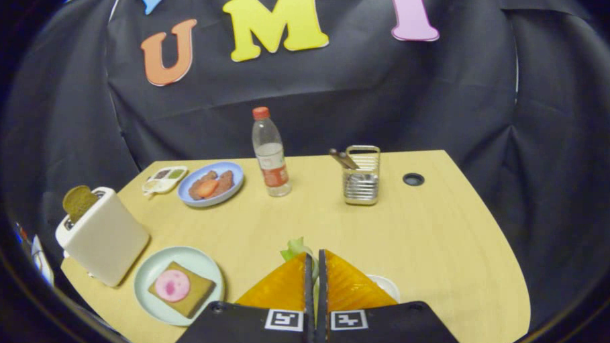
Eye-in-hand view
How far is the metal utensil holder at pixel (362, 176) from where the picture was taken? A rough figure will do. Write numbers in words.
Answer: Forty-four centimetres
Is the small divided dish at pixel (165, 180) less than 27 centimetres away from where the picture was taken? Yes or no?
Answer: No
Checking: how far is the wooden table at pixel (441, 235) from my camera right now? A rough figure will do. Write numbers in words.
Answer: Thirty-three centimetres
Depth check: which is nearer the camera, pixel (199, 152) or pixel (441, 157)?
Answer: Pixel (441, 157)
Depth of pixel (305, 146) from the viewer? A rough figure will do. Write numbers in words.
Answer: Eighty-one centimetres
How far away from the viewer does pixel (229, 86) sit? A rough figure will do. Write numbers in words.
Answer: Seventy-three centimetres
